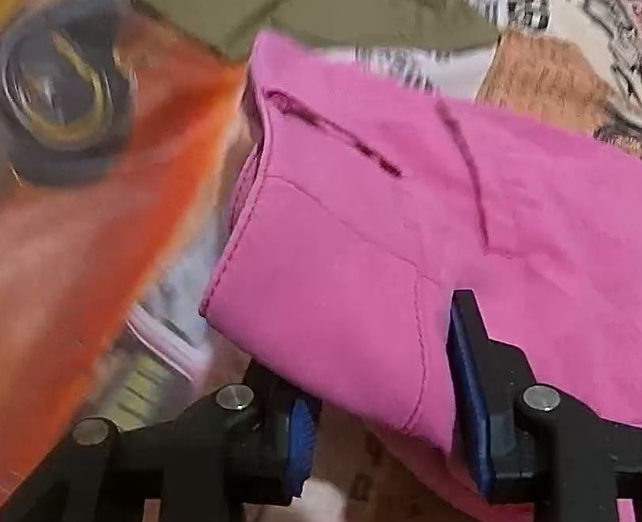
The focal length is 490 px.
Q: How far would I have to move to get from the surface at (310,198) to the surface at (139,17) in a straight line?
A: 29.1 cm
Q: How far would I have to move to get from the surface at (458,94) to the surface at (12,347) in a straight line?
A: 29.2 cm
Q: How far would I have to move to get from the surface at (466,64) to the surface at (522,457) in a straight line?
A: 27.6 cm
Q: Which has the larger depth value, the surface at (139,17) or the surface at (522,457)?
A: the surface at (139,17)
